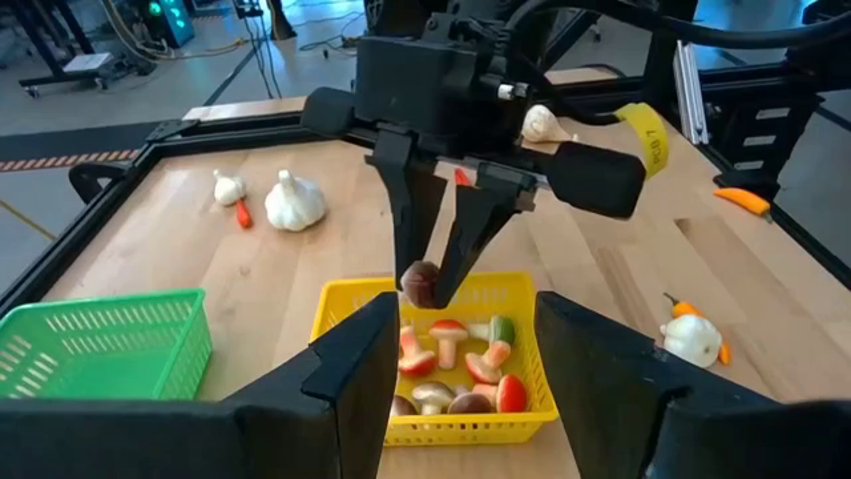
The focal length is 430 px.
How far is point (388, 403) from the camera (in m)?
0.09
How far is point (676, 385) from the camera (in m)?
0.06
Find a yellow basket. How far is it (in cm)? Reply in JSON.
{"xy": [495, 293], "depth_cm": 31.9}
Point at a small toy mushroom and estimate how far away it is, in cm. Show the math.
Pixel: (447, 331)
Opposite edges: (438, 355), (454, 320)
Span in pixels = √((454 − 438)² + (355 − 320)²) = 38 px
Real span ≈ 2.8 cm
Distance from the camera = focal length × real span ÷ span in pixels = 430 × 2.8 ÷ 38 = 31.7 cm
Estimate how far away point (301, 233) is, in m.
0.46
